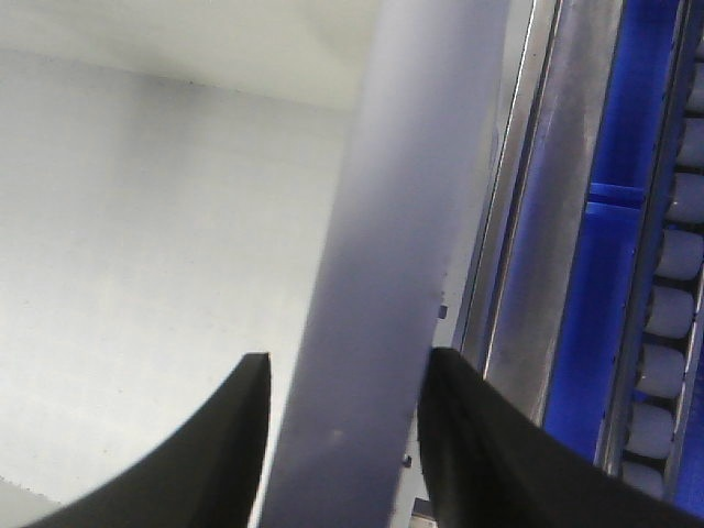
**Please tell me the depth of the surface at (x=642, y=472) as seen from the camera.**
33 cm

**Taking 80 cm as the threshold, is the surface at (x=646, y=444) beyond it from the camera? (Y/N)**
N

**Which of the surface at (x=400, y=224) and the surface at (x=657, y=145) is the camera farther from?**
the surface at (x=657, y=145)

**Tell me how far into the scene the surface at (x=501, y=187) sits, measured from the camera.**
33 cm

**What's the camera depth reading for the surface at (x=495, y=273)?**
32 cm

